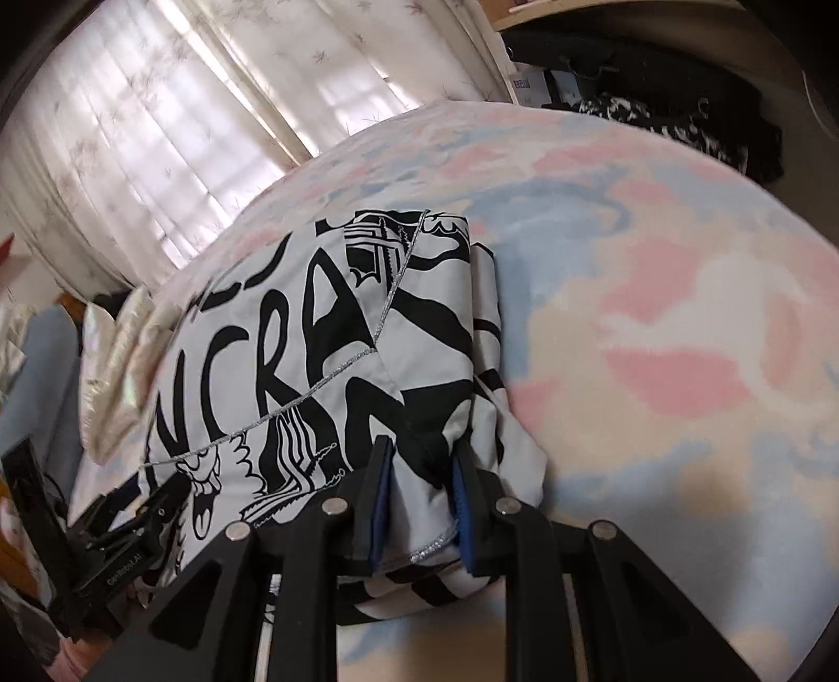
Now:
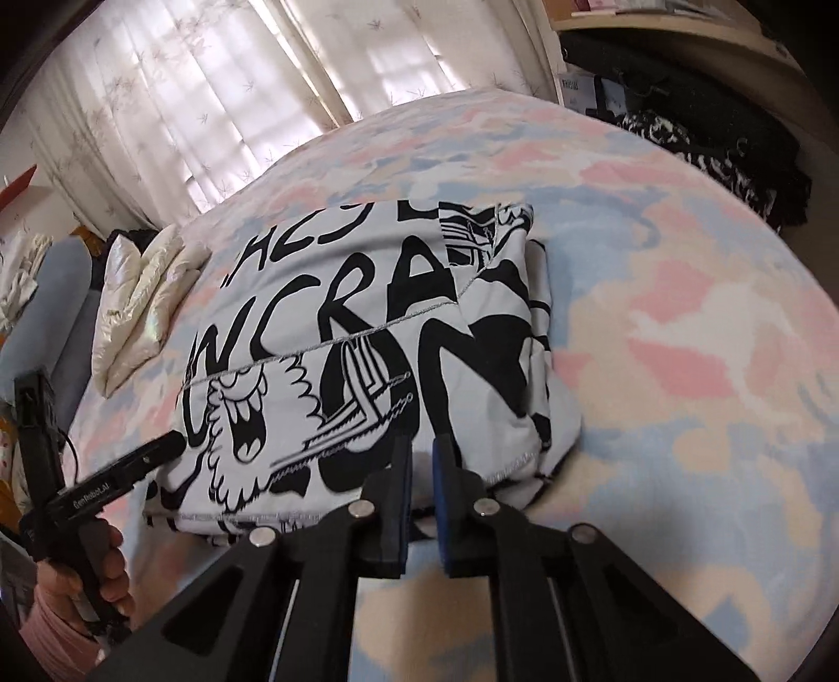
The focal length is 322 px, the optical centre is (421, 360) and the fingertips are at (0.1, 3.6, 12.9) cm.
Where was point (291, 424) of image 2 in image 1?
[239, 500]
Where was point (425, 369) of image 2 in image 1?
[352, 441]
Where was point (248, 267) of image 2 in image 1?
[187, 322]
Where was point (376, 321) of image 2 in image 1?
[303, 387]
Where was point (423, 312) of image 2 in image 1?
[343, 369]
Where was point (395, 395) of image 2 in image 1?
[326, 469]
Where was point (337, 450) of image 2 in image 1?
[269, 519]
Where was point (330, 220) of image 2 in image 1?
[256, 260]
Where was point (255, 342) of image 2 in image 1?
[207, 419]
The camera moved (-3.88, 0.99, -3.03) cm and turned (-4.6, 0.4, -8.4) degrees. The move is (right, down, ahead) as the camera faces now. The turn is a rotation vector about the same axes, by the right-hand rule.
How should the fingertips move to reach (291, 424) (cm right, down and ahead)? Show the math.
Match in image 1: (239, 500)
Lens distortion: too large to triangulate
Depth by eye ≈ 17.5 cm
Right of the camera ≈ -7.6 cm
Down from the camera ≈ 3.7 cm
From the fingertips = (right, down, depth) − fingertips = (-7.6, 3.7, 17.5) − (0.1, 3.6, 12.9) = (-7.7, 0.1, 4.6) cm
Is that point where the fingertips would close? no
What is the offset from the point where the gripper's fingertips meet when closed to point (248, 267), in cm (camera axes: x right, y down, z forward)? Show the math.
Match in image 1: (187, 322)
Lens distortion: too large to triangulate
Depth by eye ≈ 26.8 cm
Right of the camera ≈ -16.5 cm
Down from the camera ≈ -8.9 cm
From the fingertips = (right, down, depth) − fingertips = (-16.5, -8.9, 26.8) − (0.1, 3.6, 12.9) = (-16.6, -12.5, 13.9) cm
Is that point where the fingertips would close? no
